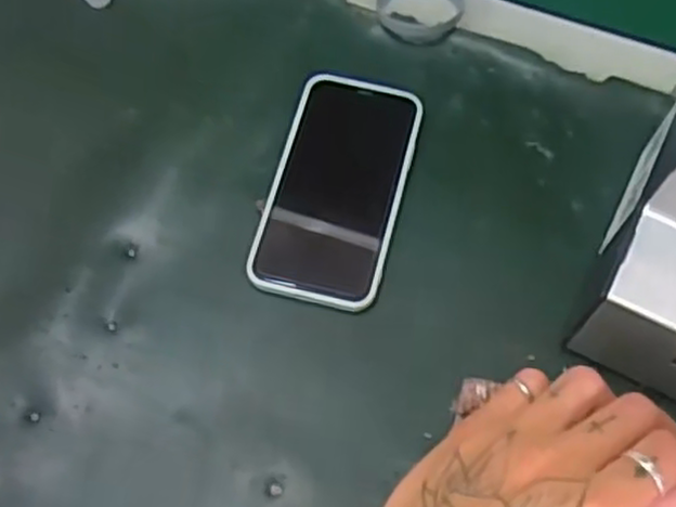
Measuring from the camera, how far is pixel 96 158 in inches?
18.84

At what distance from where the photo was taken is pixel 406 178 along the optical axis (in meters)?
0.47

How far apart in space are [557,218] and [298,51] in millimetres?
193

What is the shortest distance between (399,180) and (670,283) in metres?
0.17

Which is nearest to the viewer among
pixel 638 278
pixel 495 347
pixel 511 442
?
pixel 511 442

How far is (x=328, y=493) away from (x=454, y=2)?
0.32 metres

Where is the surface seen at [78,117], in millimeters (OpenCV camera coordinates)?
(-157, -82, 488)

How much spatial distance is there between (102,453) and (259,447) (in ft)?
0.26

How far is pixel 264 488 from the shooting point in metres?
0.41

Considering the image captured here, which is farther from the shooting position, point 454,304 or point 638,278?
point 454,304

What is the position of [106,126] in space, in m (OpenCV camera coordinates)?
(-0.140, -0.077, 0.489)

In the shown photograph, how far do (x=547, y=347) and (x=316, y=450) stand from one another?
0.14m

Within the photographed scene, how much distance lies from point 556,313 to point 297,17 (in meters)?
0.25

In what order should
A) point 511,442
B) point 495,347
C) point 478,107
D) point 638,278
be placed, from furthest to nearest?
point 478,107 → point 495,347 → point 638,278 → point 511,442

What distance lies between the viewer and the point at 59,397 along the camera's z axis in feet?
1.37

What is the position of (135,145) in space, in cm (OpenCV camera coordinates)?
(-12.1, -6.5, 48.3)

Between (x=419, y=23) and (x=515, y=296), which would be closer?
(x=515, y=296)

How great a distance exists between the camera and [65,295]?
0.44m

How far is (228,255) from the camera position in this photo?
452mm

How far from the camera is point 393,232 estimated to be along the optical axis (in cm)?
46.0

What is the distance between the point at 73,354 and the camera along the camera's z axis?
42.7cm

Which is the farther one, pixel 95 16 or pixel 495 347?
pixel 95 16

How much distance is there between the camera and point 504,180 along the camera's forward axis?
1.551 ft
